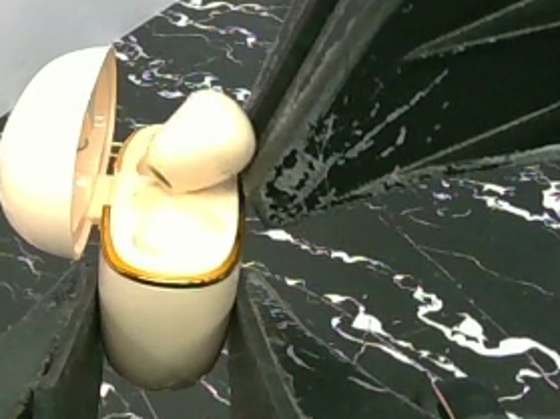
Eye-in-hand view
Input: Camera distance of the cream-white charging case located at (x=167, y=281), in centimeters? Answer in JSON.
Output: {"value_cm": 11.3}
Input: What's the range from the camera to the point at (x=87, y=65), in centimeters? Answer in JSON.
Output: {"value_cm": 13.5}
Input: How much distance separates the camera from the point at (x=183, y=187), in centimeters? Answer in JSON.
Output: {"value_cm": 12.6}
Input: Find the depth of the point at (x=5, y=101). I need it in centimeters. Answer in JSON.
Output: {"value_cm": 76.3}
